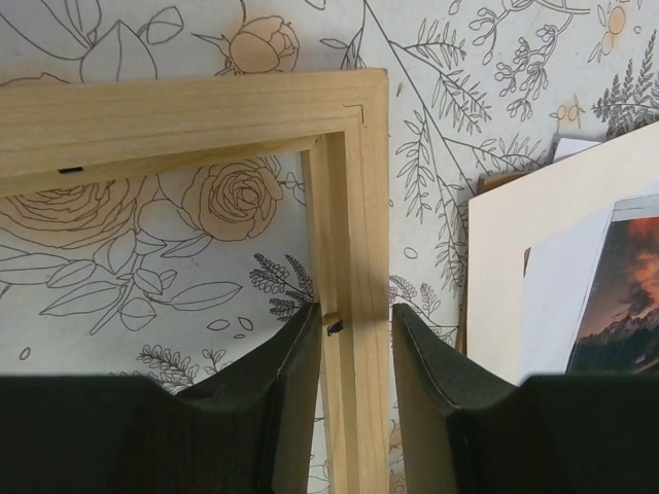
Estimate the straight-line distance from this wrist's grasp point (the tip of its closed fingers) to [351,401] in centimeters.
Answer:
4.0

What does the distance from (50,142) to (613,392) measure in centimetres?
10.1

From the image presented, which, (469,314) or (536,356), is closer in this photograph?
(469,314)

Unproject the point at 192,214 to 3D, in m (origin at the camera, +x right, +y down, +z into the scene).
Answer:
(-0.037, -0.009, 0.123)

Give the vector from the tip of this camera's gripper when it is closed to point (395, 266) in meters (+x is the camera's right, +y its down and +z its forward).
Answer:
(0.015, -0.013, 0.019)

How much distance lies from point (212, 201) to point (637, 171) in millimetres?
230

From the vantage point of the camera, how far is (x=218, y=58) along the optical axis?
0.113 metres

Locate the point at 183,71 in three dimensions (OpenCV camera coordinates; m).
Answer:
(-0.035, -0.042, 0.110)

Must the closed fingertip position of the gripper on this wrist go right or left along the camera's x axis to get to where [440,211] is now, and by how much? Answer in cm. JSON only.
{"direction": "right", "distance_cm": 3.3}

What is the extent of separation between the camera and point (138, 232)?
11.8cm

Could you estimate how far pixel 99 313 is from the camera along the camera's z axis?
0.120 m

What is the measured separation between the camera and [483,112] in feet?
0.534

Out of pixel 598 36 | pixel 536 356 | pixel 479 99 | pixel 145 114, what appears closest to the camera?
pixel 145 114

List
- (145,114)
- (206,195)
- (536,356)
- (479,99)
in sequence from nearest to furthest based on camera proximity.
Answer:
(145,114)
(206,195)
(479,99)
(536,356)

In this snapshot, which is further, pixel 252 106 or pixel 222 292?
pixel 222 292

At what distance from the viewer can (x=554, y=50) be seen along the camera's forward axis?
0.171m

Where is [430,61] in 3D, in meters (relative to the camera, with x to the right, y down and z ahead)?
(0.034, -0.061, 0.144)

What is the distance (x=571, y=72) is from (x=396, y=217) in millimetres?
104

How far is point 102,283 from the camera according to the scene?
11.8 cm

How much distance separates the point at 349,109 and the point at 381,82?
13 mm

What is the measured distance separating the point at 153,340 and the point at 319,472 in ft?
0.324

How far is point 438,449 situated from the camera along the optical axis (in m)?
0.063

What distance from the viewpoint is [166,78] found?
0.357 feet

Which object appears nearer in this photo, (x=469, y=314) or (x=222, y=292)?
(x=222, y=292)

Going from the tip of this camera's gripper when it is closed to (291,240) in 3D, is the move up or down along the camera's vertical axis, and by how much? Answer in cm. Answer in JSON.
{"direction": "up", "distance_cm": 2.2}

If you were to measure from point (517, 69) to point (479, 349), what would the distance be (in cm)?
12.5

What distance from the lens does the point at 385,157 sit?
0.134 metres
